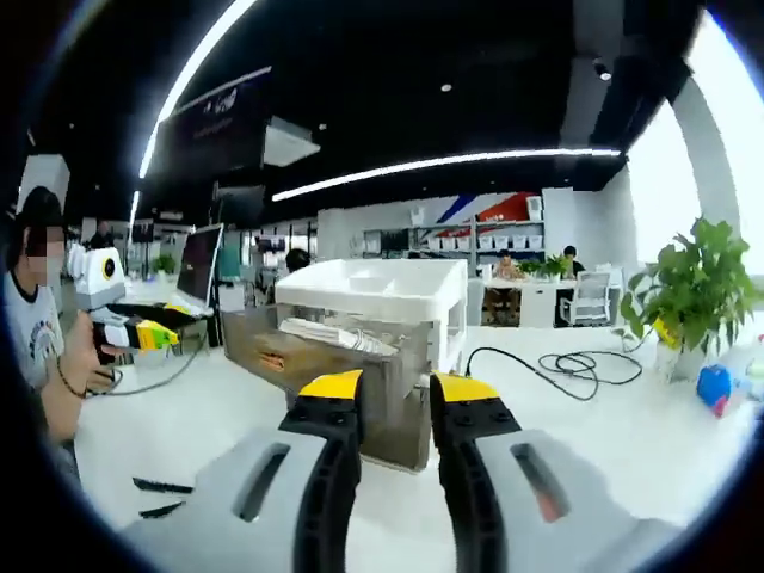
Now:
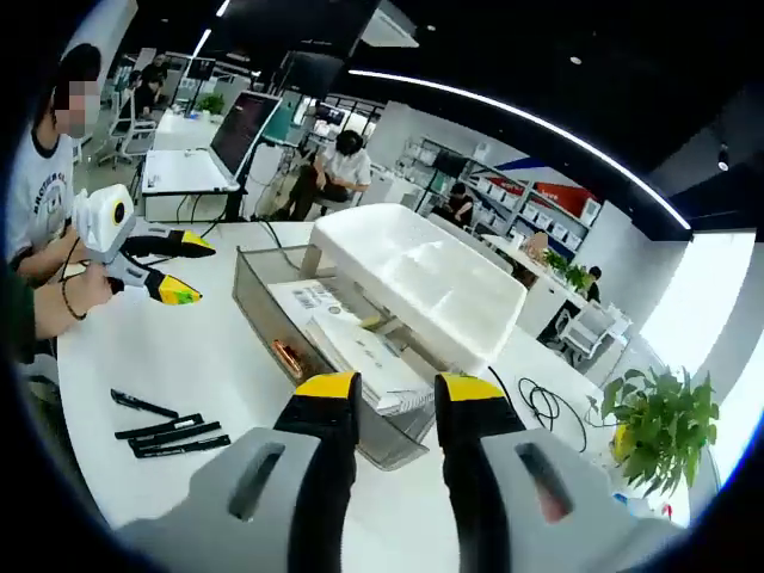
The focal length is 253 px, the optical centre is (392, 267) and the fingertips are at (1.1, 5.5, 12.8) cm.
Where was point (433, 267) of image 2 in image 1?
[380, 276]
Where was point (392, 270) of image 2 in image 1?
[348, 286]
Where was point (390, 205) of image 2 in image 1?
[334, 261]
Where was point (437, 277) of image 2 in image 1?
[384, 278]
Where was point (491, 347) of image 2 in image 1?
[435, 290]
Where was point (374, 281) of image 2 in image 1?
[336, 296]
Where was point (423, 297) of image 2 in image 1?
[376, 290]
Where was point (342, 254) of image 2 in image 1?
[304, 293]
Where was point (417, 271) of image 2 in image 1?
[368, 281]
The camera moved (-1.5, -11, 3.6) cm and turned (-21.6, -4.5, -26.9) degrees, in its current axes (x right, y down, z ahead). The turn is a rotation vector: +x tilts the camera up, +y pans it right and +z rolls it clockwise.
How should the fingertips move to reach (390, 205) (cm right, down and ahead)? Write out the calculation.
Same point in image 1: (334, 261)
Lens distortion: small
Corrected for the turn = (334, 261) rotated by (21.6, 4.5, 26.9) degrees = (383, 140)
Disparity in y = 140 − 205 = -65 px
Pixels from centre = 140 − 267 = -127 px
Depth = (focal length × move down − pixels from centre × move ahead) / disparity = (253 × (-11) − (-127) × 3.6) / (-65) = (-2783 − (-457.2)) / (-65) = -2325.8 / (-65) = 35.8 cm
Right of the camera = (x − centre x) × depth / focal length = (390 − 392) × 35.8 / 253 = -0.3 cm
Down from the camera = (y − centre y) × depth / focal length = (205 − 267) × 35.8 / 253 = -8.8 cm
From the fingertips = (right, down, depth) − fingertips = (-0.3, -8.8, 35.8) − (1.1, 5.5, 12.8) = (-1.4, -14.3, 23.0) cm
Between the fingers? no
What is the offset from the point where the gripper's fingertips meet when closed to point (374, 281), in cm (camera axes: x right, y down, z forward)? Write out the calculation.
Same point in image 1: (336, 296)
Lens distortion: small
Corrected for the turn = (336, 296) rotated by (21.6, 4.5, 26.9) degrees = (369, 177)
Disparity in y = 177 − 281 = -104 px
Pixels from centre = 177 − 267 = -90 px
Depth = (focal length × move down − pixels from centre × move ahead) / disparity = (253 × (-11) − (-90) × 3.6) / (-104) = (-2783 − (-324)) / (-104) = -2459 / (-104) = 23.6 cm
Right of the camera = (x − centre x) × depth / focal length = (374 − 392) × 23.6 / 253 = -1.7 cm
Down from the camera = (y − centre y) × depth / focal length = (281 − 267) × 23.6 / 253 = 1.3 cm
From the fingertips = (right, down, depth) − fingertips = (-1.7, 1.3, 23.6) − (1.1, 5.5, 12.8) = (-2.8, -4.2, 10.8) cm
Between the fingers? no
